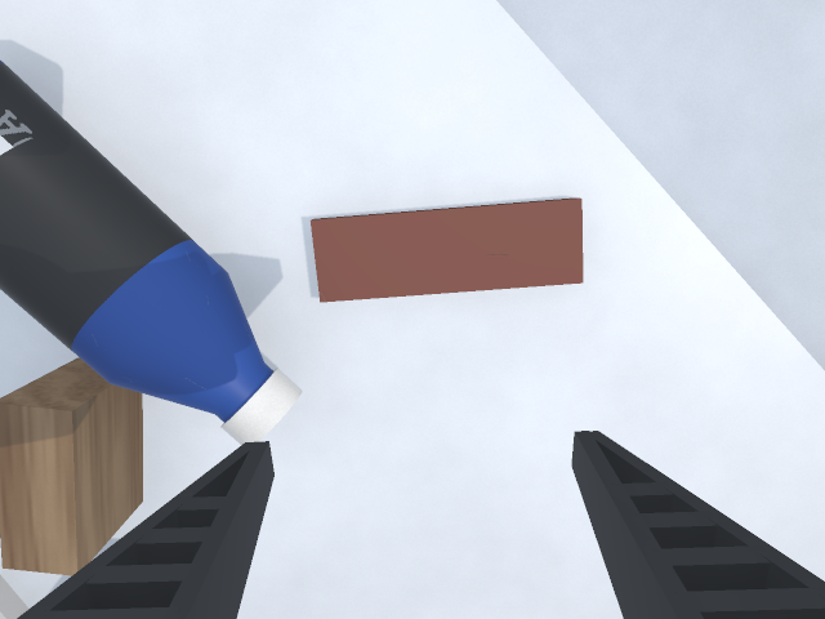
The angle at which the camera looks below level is 77 deg.
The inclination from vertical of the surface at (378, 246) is 90 deg.
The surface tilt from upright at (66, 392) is 0 deg.
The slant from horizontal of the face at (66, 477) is 0 deg.
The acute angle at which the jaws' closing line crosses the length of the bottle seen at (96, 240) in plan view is 47 deg.
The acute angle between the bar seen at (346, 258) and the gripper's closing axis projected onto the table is 3 deg.
